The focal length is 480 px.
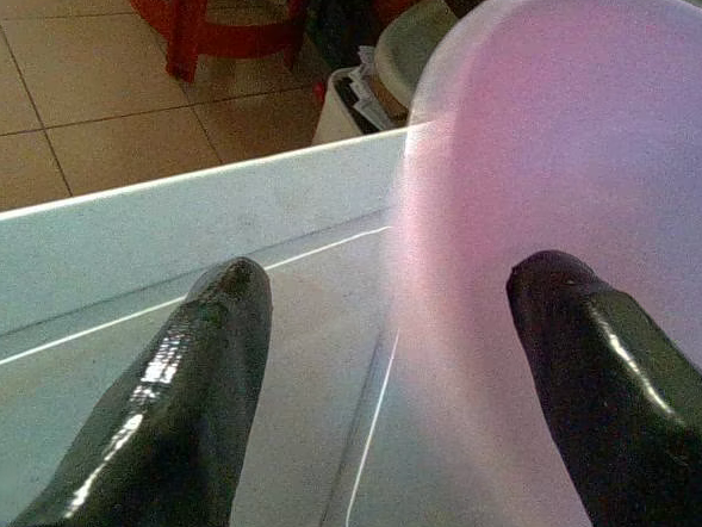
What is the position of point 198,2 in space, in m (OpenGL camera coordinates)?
(-0.256, 0.437, -0.798)

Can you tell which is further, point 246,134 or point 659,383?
point 246,134

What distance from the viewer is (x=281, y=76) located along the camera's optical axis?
0.990m

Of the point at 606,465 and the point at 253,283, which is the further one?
the point at 253,283

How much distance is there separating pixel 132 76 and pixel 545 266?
38.47 inches

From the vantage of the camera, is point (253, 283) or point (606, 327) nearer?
point (606, 327)

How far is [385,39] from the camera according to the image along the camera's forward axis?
757 millimetres

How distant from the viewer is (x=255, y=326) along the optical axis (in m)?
0.097

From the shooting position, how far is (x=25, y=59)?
841 millimetres

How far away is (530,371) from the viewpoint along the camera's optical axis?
87 millimetres

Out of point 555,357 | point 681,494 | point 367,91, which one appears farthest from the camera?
point 367,91

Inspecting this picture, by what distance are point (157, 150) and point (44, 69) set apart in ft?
0.809

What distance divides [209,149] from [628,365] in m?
0.883

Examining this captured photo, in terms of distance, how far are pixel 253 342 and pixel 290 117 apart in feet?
3.005

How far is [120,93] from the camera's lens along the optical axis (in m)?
0.865

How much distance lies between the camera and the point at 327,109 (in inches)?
32.70

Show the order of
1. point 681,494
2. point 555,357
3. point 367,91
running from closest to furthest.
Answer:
point 681,494 < point 555,357 < point 367,91

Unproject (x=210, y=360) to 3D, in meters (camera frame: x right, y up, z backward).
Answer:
(-0.019, -0.013, -0.066)

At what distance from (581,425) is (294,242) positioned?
8.0 cm

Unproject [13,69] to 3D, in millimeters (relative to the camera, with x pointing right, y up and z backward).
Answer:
(-579, 333, -827)

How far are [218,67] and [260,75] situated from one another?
0.082 meters

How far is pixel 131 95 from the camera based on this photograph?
870 mm

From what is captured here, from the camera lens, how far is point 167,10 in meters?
0.882
